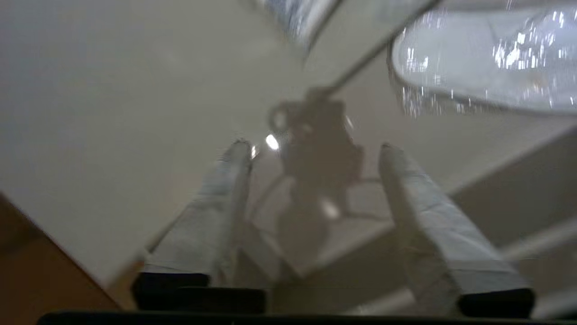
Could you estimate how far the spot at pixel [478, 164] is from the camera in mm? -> 444
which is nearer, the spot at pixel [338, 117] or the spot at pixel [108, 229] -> spot at pixel [108, 229]
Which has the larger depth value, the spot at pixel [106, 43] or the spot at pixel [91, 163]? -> spot at pixel [91, 163]
